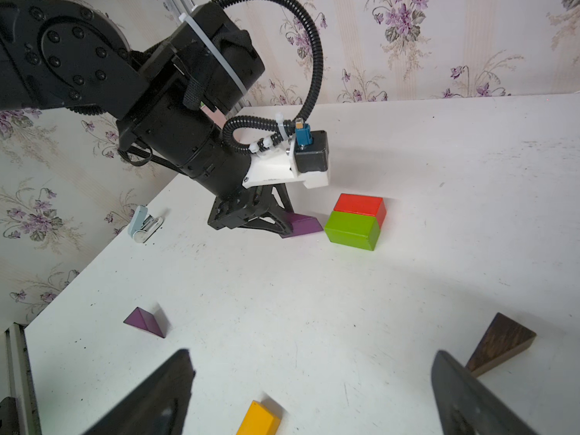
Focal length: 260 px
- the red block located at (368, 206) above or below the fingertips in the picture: above
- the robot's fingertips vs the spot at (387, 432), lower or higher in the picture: higher
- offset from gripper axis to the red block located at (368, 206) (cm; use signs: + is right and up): 7.6, -4.7
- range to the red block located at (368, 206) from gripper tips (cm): 25.2
